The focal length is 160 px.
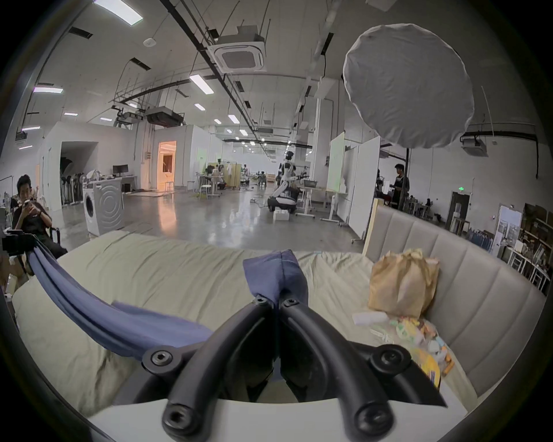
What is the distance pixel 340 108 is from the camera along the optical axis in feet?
16.058

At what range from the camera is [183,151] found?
232.27 inches

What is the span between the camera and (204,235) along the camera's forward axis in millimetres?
2362

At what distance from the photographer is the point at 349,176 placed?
3.393 m

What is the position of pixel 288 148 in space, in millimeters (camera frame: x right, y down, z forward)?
(506, -3164, 6596)

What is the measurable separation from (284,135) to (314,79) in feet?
9.816

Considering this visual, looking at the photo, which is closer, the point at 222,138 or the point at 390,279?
the point at 390,279

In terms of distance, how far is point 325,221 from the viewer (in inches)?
148.60

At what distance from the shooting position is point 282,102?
19.570ft

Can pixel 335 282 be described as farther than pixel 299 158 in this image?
No

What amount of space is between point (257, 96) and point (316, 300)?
781.4 centimetres

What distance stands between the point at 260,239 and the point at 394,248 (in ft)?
6.395

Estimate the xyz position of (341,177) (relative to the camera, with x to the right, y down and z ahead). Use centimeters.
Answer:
(147.9, -98.9, 345.8)

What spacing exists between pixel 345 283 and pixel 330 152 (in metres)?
4.255

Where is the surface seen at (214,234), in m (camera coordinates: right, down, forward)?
(-0.979, 0.204, 2.453)

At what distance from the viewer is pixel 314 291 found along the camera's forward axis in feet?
2.086

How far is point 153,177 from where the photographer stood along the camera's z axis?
5.896 meters

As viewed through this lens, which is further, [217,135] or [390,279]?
[217,135]

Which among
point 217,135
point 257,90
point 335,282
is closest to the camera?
point 335,282

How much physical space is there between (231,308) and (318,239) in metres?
2.264

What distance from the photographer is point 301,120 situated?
620.3 centimetres

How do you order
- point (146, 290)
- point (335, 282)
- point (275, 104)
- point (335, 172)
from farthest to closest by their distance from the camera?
point (275, 104) > point (335, 172) > point (335, 282) > point (146, 290)

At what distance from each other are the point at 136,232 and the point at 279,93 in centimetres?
690.8
